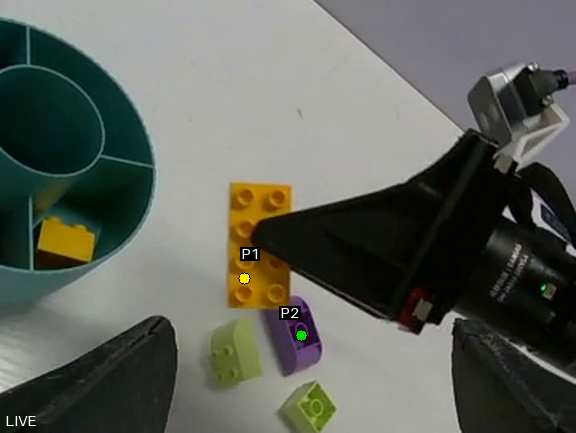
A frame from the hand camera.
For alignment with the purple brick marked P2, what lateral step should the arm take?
2.4 centimetres left.
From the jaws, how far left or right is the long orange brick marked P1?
4.0 centimetres left.
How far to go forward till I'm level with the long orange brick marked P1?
About 11.0 centimetres.
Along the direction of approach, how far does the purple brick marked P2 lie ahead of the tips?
About 20.2 centimetres.
